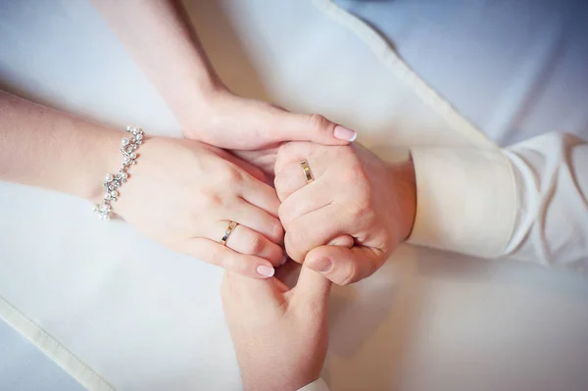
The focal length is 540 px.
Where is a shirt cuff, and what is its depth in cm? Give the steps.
Pixel: (464, 200)
Endpoints: (436, 147), (493, 257)
Apparent span = √((493 - 436)² + (257 - 147)²) = 124 px
True span ≈ 7.8 cm
Distance = focal length · true span / apparent span = 540 · 7.8 / 124 = 34.0 cm
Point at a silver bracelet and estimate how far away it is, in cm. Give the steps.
Pixel: (122, 172)
Endpoints: (100, 218), (139, 127)
Apparent span = √((139 - 100)² + (218 - 127)²) = 99 px
True span ≈ 6.3 cm
Distance = focal length · true span / apparent span = 540 · 6.3 / 99 = 34.4 cm
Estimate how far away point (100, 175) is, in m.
0.348
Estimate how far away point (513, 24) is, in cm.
39.7
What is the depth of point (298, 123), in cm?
32.5
